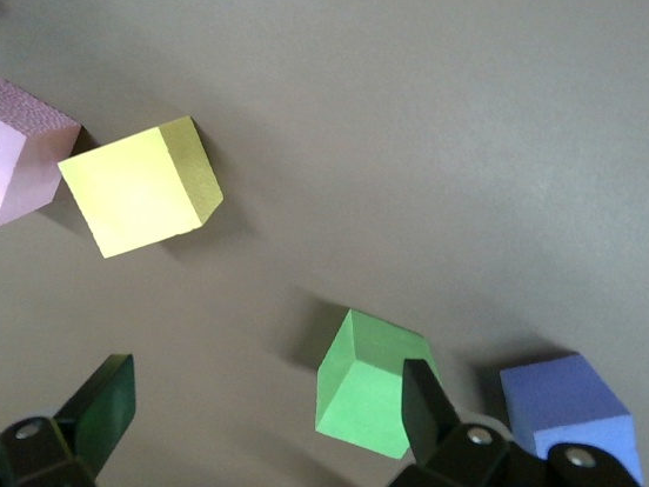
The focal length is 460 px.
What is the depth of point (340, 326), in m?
0.335
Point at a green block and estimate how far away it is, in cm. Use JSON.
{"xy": [360, 372], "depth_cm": 27.6}
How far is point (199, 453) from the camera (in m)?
0.381
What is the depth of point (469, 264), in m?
0.312
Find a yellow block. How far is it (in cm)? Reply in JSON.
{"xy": [146, 187], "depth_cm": 25.0}
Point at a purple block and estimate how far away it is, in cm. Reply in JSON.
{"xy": [559, 401], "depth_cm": 29.5}
